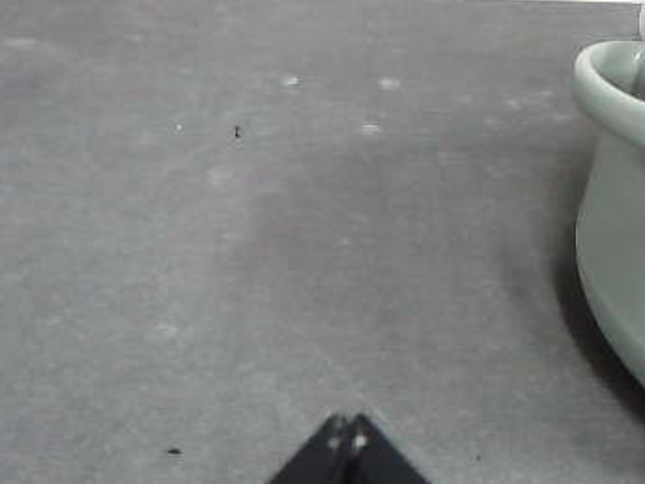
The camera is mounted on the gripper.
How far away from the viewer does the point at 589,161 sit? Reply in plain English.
From where the picture was taken, the point at 589,161 is about 0.467 m away.
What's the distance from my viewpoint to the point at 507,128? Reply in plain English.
The point at 507,128 sits 0.504 m from the camera.
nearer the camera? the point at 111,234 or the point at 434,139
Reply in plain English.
Depth-wise, of the point at 111,234 and the point at 434,139, the nearer is the point at 111,234.
